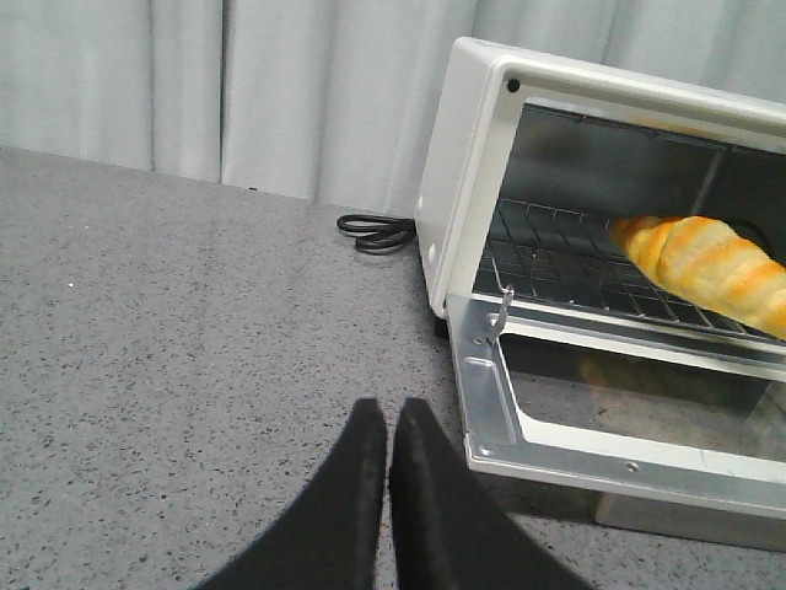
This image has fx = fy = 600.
1. How far is the golden striped bread at column 694, row 257 in front of your fingers, counting only the direction they point? Tell me briefly.
278 millimetres from the fingertips.
2. Is the golden striped bread at column 694, row 257 to your left, gripper-wise? (Y/N)
N
